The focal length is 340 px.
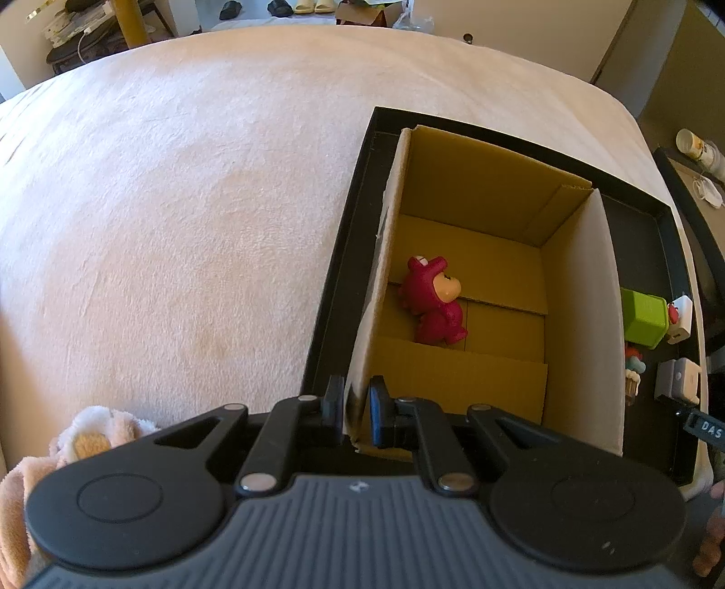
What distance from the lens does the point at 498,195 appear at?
22.0 cm

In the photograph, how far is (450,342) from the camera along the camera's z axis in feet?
0.714

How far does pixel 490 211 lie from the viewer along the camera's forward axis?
23.5 cm

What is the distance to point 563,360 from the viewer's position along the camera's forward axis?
0.200 m

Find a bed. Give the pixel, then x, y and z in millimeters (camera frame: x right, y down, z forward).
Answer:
(181, 204), at (-168, -94, 282)

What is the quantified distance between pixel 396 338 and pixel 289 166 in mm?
194

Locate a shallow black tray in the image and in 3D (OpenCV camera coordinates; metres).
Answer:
(337,254), at (-0.015, -0.037, 0.252)

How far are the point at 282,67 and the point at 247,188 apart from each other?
235mm

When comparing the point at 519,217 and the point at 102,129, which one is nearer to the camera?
the point at 519,217

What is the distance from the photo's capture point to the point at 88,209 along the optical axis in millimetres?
283

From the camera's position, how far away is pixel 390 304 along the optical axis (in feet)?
0.779

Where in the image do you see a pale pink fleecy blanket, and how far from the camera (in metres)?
(135, 281), 0.251 metres

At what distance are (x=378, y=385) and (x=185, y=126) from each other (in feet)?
1.261

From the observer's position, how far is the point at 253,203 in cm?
28.3

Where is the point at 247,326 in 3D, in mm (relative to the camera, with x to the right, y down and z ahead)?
(-82, 17, 242)

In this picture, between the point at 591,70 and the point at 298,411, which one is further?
the point at 591,70

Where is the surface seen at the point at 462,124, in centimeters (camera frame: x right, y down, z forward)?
(10.5, -17.9, 29.3)

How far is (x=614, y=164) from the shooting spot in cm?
33.3

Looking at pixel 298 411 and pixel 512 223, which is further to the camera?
pixel 512 223

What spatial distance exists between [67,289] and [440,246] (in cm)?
35.7
